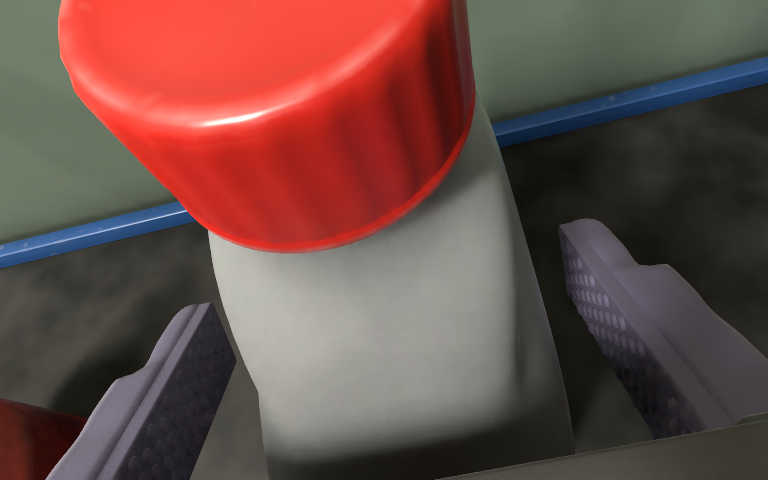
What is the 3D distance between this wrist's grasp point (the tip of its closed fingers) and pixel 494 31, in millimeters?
149

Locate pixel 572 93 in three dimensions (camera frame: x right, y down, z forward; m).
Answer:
(0.096, -0.075, 0.293)

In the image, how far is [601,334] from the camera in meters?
0.12

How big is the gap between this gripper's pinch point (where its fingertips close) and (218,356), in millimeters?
47

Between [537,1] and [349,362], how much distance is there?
208 mm

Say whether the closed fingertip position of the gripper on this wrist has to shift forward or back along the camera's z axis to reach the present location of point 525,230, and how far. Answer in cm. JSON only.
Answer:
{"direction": "forward", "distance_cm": 12.8}

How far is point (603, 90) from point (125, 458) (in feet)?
0.90

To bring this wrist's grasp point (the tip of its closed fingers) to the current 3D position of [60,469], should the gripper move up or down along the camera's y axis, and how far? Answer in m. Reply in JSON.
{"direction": "down", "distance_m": 0.026}

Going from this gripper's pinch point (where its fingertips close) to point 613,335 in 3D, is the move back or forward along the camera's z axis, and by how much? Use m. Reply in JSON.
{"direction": "back", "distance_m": 0.041}

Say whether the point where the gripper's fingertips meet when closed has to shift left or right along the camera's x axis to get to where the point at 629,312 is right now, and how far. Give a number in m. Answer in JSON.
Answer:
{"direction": "right", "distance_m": 0.043}

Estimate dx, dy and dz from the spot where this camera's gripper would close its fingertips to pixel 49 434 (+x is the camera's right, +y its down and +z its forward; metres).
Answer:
(-0.129, 0.059, 0.066)

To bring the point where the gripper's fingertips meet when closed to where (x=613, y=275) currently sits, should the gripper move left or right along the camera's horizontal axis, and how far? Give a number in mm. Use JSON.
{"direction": "right", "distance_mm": 45}

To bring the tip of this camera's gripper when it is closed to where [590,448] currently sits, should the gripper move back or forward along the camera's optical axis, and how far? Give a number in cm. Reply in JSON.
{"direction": "forward", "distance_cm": 8.2}

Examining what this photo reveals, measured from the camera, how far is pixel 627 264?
0.12 metres

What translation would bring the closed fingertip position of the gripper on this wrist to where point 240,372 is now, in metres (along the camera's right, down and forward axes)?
(-0.070, 0.049, 0.124)

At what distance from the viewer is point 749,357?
0.09 metres

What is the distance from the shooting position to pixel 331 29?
0.05 m

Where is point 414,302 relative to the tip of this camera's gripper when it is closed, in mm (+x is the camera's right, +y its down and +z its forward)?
(3, -7, -78)

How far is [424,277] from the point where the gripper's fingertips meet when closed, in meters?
0.08

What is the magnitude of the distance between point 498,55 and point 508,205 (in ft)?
0.65
